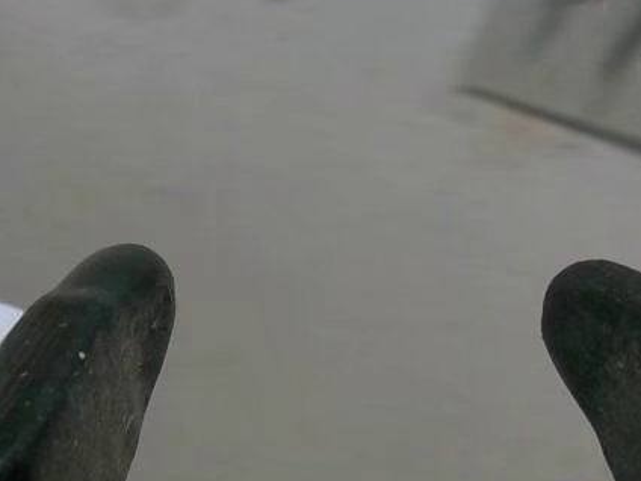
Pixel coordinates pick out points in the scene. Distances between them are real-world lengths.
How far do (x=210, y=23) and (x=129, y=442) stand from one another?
0.42 m

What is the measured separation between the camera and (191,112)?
0.49 m

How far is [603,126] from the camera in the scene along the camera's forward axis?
425 mm

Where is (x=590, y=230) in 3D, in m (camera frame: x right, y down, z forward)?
(0.203, -0.007, 0.461)

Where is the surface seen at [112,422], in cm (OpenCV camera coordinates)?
(-2.6, 2.3, 7.7)

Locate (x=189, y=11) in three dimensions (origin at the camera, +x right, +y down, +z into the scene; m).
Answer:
(-0.097, -0.170, 0.453)

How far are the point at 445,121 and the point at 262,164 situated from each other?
0.482ft

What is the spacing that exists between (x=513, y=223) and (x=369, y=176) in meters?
0.12

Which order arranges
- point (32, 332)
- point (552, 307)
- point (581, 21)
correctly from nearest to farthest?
point (32, 332)
point (552, 307)
point (581, 21)

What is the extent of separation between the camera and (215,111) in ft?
1.58

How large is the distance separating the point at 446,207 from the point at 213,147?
191mm

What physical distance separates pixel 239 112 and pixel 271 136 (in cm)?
3.1

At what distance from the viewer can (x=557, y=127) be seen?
17.02 inches

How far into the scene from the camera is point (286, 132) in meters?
0.48

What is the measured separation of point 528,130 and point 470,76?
5.7 cm

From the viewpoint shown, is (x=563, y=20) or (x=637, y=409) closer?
(x=637, y=409)

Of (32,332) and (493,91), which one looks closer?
(32,332)

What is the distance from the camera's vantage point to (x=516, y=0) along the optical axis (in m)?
0.40

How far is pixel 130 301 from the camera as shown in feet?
0.27

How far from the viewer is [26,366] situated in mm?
65

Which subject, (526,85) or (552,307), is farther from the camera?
(526,85)

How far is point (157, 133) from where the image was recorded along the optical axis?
501 millimetres

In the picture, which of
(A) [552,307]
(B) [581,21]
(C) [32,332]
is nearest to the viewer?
(C) [32,332]
